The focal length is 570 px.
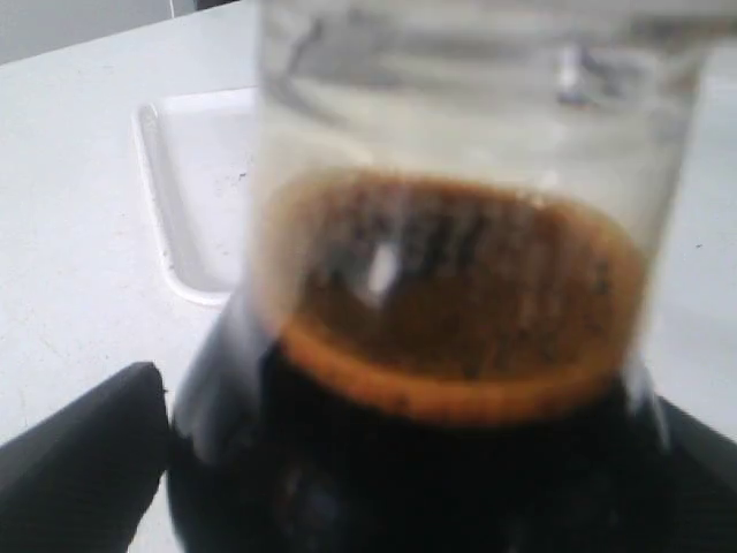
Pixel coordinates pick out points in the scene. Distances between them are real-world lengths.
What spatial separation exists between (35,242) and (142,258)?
7.2 cm

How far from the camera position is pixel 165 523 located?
22.8 centimetres

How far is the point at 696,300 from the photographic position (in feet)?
1.103

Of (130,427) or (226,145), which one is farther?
(226,145)

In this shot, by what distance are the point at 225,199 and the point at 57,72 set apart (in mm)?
288

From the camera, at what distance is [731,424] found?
264 millimetres

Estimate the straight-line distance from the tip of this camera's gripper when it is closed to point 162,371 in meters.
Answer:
0.199

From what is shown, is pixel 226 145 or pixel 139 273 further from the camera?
pixel 226 145

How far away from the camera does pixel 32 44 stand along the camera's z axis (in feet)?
2.454

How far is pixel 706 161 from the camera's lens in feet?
1.535

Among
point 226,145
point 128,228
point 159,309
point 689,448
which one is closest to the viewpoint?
point 689,448

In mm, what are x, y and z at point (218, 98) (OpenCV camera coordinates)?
(-127, -130, 486)

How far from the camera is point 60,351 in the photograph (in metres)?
0.296

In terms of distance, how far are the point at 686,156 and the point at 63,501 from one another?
51.1 centimetres

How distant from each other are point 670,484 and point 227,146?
405mm

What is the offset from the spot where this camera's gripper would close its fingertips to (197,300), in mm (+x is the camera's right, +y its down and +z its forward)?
(-97, -4, 199)

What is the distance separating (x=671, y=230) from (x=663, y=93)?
21.0 centimetres

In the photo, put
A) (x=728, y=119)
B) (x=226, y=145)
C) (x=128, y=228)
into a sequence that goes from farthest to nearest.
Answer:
(x=728, y=119) > (x=226, y=145) > (x=128, y=228)

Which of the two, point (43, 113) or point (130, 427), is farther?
point (43, 113)

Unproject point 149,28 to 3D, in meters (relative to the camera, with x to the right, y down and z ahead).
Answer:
(-0.246, -0.253, 0.648)

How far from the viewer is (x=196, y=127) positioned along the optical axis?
18.32 inches

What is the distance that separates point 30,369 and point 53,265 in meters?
0.084

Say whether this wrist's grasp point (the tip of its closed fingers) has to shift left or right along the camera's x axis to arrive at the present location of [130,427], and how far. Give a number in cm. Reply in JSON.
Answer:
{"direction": "left", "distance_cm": 4.3}

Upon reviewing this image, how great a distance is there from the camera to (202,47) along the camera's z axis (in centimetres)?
59.9

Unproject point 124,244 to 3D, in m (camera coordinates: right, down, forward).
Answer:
(-0.155, -0.004, 0.366)

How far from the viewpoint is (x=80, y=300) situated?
32.6 centimetres

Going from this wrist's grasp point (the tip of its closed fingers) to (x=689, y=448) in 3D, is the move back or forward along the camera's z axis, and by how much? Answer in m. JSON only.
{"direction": "back", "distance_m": 0.036}
